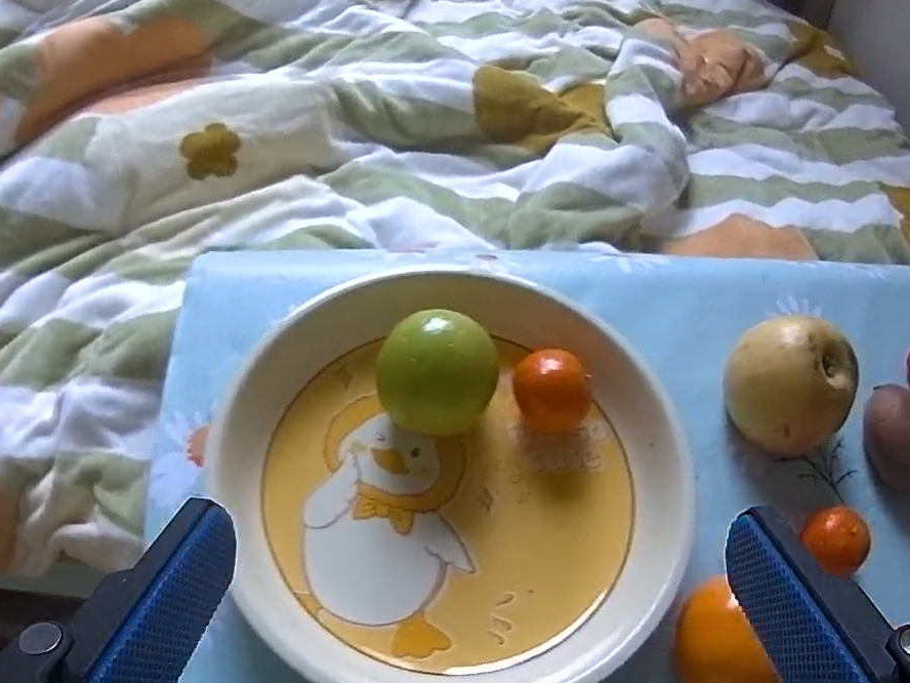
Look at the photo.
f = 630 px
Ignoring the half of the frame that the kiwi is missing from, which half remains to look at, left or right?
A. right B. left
A
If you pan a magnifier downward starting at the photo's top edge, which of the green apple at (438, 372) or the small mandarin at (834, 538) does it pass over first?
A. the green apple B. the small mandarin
A
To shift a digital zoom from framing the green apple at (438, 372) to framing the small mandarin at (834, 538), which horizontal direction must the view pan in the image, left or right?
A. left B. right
B
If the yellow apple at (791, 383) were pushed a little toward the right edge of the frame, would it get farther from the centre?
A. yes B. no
A
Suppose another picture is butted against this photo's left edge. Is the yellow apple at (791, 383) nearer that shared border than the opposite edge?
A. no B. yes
A
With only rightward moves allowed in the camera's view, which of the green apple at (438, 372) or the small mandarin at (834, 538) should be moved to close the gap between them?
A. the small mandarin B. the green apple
B
